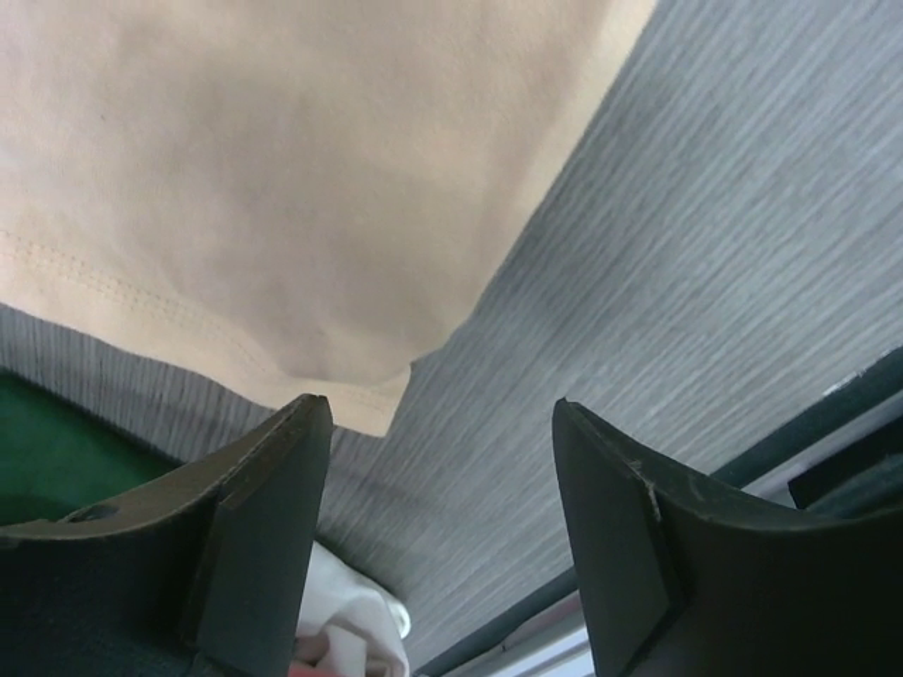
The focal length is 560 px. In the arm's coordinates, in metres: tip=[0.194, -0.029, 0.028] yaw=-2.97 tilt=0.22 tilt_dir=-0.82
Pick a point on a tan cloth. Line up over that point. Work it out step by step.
Tan cloth: pixel (268, 196)
Going straight down, the gripper lands at: (448, 361)
Gap right in the picture ~ -0.043 m
Gap up in the picture ~ 0.052 m
Picture right, in the arm's axes = (cos(yaw), sin(yaw)) = (cos(-2.97), sin(-2.97)) = (-0.985, -0.171)
Picture up, in the arm's axes = (-sin(yaw), cos(yaw)) = (0.171, -0.985)
Move = gap right * picture right + gap up * picture up = -0.043 * (-0.985, -0.171) + 0.052 * (0.171, -0.985) = (0.051, -0.044) m
New position = tip + move = (0.194, -0.029) + (0.051, -0.044) = (0.245, -0.073) m
Length of the move = sqrt(0.051**2 + (-0.044)**2) = 0.067 m
Already lined up (within 0.02 m)? 0.067 >= 0.02, so no
